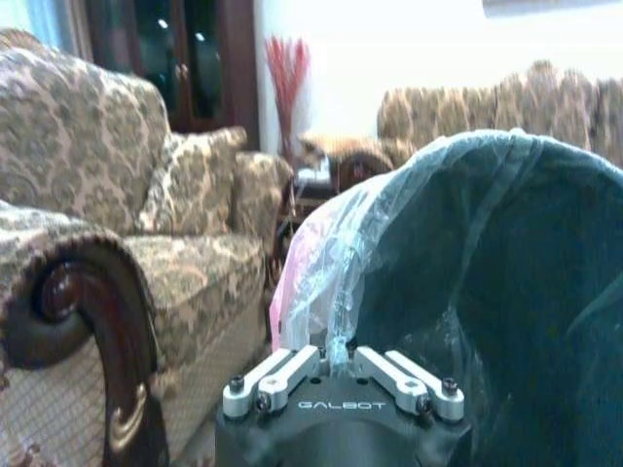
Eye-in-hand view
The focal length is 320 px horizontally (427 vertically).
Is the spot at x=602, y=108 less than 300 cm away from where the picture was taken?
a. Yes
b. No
a
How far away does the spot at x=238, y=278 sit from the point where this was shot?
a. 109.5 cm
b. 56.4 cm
a
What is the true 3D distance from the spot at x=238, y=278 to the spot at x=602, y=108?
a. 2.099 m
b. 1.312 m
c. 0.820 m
a
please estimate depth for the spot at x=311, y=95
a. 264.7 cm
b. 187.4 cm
a
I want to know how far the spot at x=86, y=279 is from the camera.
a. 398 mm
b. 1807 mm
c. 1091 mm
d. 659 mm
d
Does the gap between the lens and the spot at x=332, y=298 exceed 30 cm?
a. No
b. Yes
a
